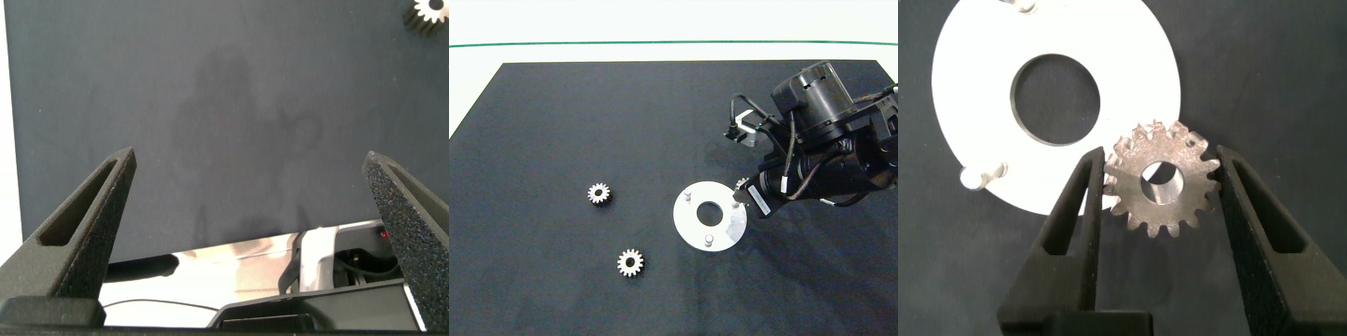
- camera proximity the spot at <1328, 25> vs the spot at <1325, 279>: the spot at <1325, 279>
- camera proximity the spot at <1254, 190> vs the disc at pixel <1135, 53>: the spot at <1254, 190>
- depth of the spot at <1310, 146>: 184 mm
